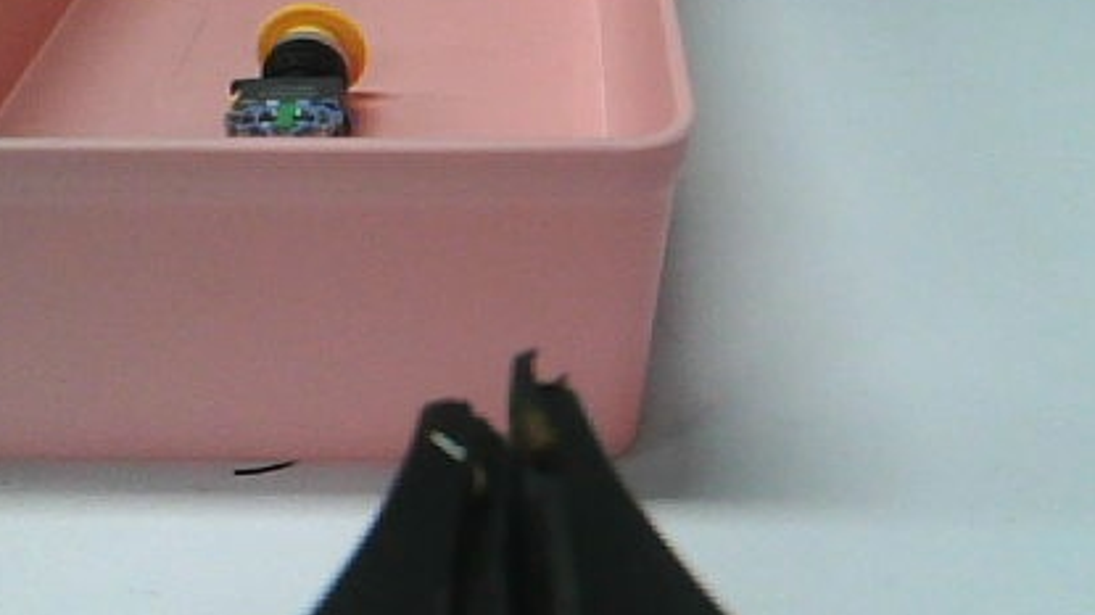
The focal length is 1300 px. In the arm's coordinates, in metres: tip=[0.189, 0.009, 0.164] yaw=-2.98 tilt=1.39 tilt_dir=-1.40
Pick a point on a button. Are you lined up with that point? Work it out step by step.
Button: at (299, 80)
Where the gripper would land, going straight down: below the picture
Error right in the picture ≈ -0.070 m
Error up in the picture ≈ 0.287 m
Picture right, in the arm's axes = (cos(yaw), sin(yaw)) = (cos(-2.98), sin(-2.98)) = (-0.987, -0.161)
Picture up, in the arm's axes = (-sin(yaw), cos(yaw)) = (0.161, -0.987)
Move = error right × picture right + error up × picture up = -0.070 × (-0.987, -0.161) + 0.287 × (0.161, -0.987) = (0.115, -0.272) m
Goal = tip + move = (0.189, 0.009) + (0.115, -0.272) = (0.304, -0.263) m
Length of the move = √(0.115² + (-0.272)²) = 0.295 m
Lined up (within 0.02 m)? 0.295 ≥ 0.02, so no
